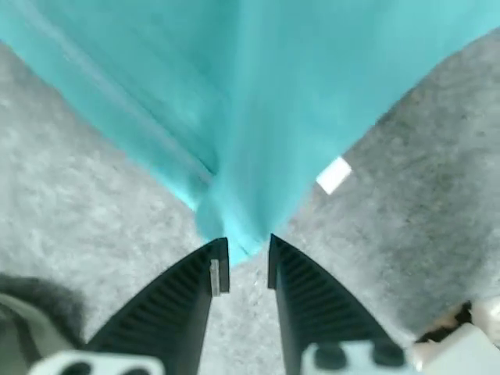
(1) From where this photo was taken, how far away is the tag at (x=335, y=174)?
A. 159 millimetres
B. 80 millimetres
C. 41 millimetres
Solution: A.
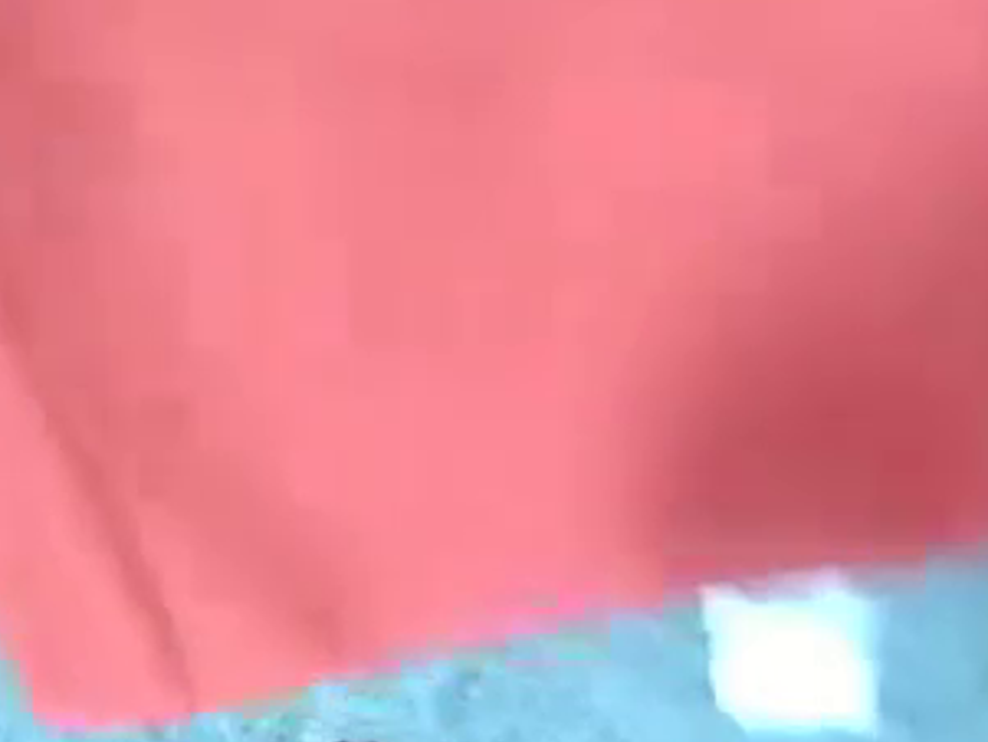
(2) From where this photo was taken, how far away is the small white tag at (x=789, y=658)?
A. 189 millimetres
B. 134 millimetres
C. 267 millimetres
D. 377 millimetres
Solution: A.
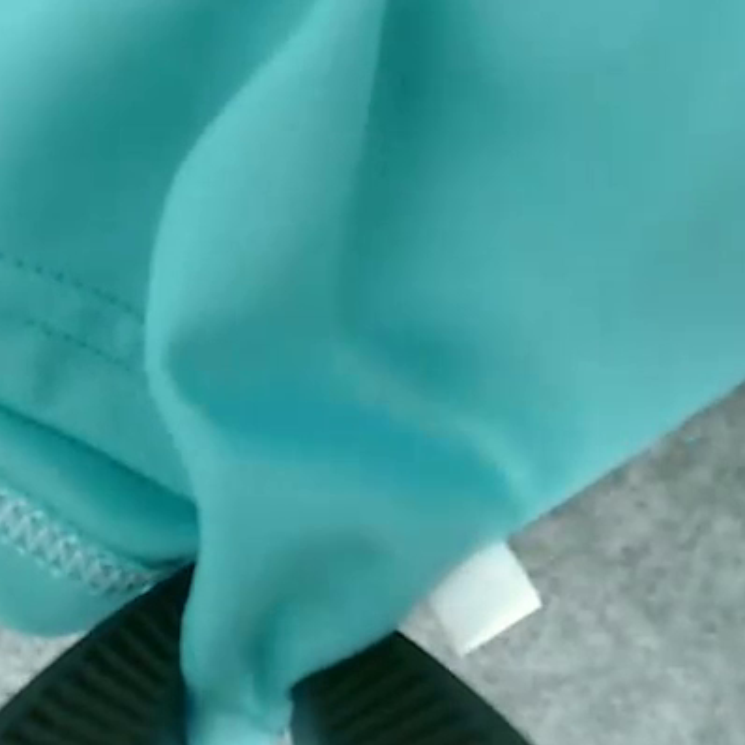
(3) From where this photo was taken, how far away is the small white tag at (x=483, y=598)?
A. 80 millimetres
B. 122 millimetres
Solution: B.
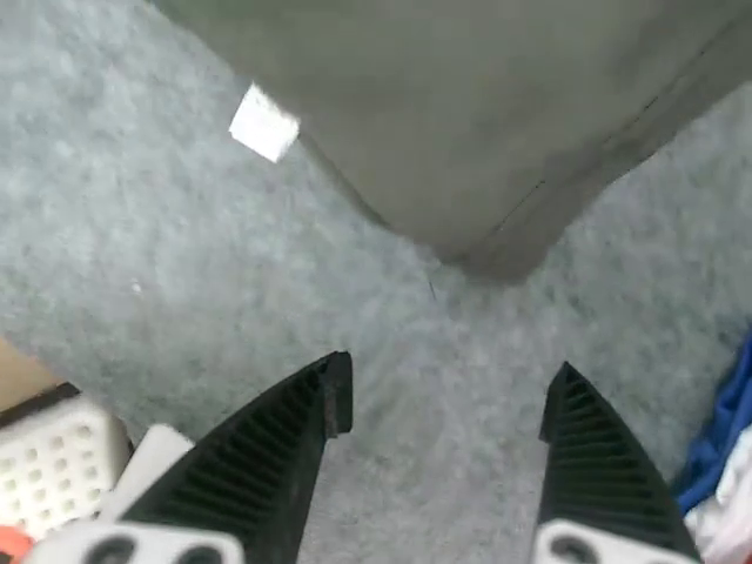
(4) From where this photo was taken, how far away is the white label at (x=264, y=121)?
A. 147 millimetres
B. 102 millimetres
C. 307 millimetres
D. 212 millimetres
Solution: A.
